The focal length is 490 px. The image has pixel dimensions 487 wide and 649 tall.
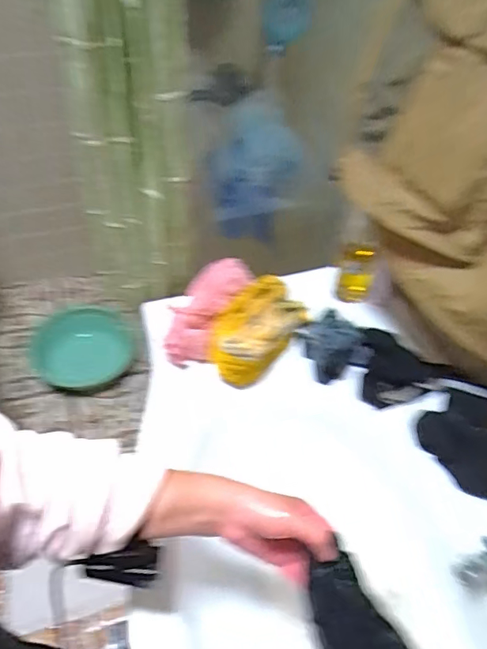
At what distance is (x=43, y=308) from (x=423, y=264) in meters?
1.805

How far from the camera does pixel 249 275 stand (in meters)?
0.774

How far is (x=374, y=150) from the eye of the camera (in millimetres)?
596

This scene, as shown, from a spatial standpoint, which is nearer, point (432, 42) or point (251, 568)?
point (432, 42)

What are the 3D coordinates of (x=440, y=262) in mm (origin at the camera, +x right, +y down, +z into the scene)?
(236, -74, 584)

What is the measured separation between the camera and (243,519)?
0.451 metres

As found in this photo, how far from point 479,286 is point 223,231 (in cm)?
61.6

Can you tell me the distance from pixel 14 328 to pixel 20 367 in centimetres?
23.0

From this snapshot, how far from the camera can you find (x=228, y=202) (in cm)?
95.4

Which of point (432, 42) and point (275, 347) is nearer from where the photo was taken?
point (432, 42)

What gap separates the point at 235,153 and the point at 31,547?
25.03 inches

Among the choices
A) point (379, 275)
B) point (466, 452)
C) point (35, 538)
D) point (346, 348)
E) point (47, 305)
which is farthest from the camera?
point (47, 305)

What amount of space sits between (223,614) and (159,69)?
2.156ft

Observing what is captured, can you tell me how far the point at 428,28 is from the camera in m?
0.539

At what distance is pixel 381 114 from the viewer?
0.565 metres

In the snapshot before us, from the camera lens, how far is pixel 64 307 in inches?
78.78

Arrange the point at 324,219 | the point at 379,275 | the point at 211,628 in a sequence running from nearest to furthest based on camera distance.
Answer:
the point at 211,628
the point at 379,275
the point at 324,219

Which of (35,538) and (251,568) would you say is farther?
(251,568)

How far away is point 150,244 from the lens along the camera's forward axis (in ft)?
2.381

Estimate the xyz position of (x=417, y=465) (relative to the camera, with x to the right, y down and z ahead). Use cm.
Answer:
(23.1, 18.7, 64.6)

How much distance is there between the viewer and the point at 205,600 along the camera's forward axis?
554mm

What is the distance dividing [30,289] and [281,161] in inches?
66.68

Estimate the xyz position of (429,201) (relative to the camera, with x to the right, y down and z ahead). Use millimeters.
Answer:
(209, -138, 548)
